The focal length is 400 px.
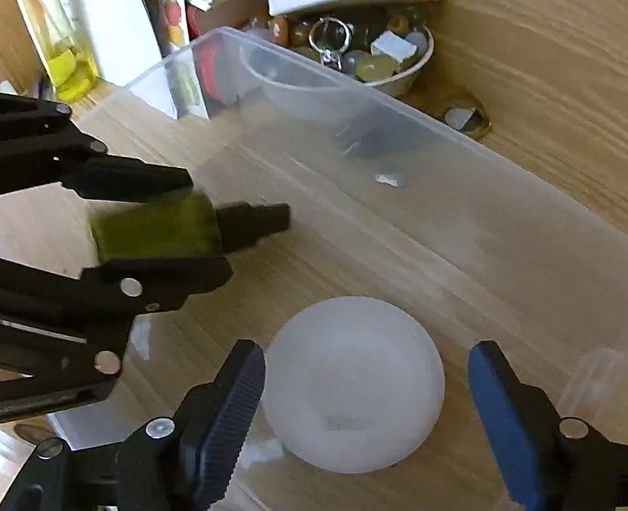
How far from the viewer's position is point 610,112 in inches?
6.74

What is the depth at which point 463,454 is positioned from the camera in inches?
5.68

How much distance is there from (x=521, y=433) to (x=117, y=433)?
0.170 m

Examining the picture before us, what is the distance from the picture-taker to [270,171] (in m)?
0.229

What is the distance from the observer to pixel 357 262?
19.4 centimetres

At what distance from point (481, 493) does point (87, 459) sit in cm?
14.4

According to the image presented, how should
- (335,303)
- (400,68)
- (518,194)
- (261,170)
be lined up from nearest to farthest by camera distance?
(518,194), (335,303), (400,68), (261,170)

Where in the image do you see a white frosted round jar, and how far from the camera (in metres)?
[354,383], 0.132 metres

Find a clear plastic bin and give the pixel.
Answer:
(597, 241)

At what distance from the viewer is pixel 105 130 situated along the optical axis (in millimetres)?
269

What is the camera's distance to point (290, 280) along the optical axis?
0.193 meters

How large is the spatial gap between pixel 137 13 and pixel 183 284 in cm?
17.7

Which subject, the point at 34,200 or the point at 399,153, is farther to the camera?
the point at 34,200

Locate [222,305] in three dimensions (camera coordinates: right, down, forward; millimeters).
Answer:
(-45, 24, 190)

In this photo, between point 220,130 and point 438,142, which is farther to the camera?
point 220,130

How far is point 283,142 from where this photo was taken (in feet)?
0.769

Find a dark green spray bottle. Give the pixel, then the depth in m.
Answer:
(155, 230), 0.148 m

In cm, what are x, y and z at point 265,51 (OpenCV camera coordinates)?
(-2.5, -9.6, 17.3)

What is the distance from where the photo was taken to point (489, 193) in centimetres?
13.5

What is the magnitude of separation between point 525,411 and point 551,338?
10.6cm
